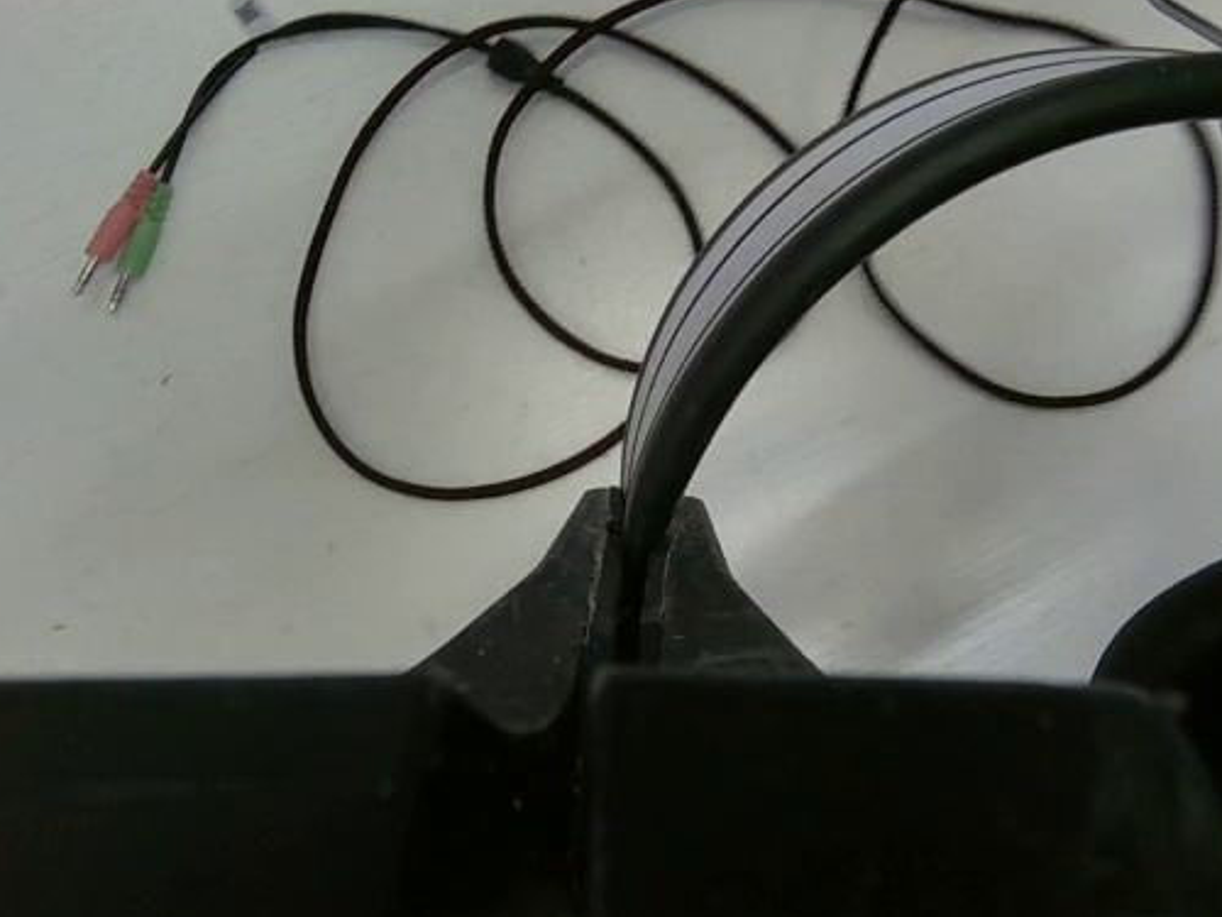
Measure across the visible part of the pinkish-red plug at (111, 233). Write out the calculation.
True span ≈ 5.0 cm
Endpoints: (75, 294), (148, 172)
Span in pixels = √((148 − 75)² + (294 − 172)²) = 142 px
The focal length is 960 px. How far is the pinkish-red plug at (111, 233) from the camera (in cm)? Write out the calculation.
Distance from the camera = focal length × true span / span in pixels = 960 × 5.0 / 142 = 33.8 cm
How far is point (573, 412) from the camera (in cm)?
33.9
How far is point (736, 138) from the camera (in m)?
0.350
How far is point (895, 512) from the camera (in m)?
0.343
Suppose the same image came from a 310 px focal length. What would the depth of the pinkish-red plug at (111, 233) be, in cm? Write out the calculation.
Distance from the camera = focal length × true span / span in pixels = 310 × 5.0 / 142 = 10.9 cm
